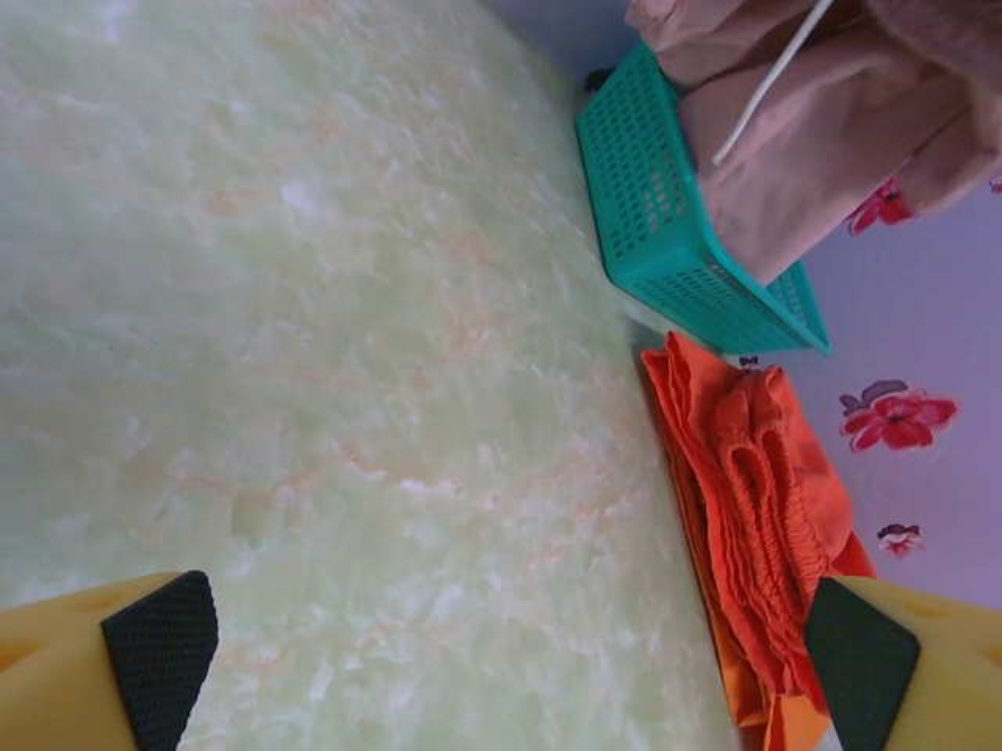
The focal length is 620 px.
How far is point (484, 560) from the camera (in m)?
0.309
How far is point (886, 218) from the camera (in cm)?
75.4
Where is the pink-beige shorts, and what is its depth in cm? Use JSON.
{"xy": [814, 141], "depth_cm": 50.7}
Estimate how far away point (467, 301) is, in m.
0.372
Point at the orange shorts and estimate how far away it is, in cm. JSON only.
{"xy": [767, 501], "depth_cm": 46.3}
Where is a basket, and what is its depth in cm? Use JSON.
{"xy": [658, 237], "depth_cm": 49.2}
